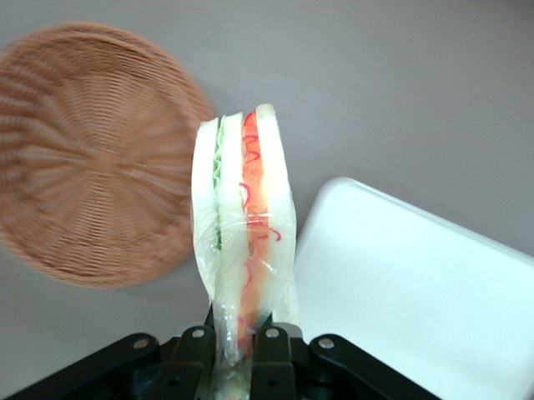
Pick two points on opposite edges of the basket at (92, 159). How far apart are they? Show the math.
Actual span: about 28.7 cm
Edge pixels: (106, 27), (106, 287)
Span in the image = 287 - 27 = 260 px
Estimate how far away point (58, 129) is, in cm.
39.4
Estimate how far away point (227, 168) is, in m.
0.145
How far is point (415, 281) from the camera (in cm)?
42.9
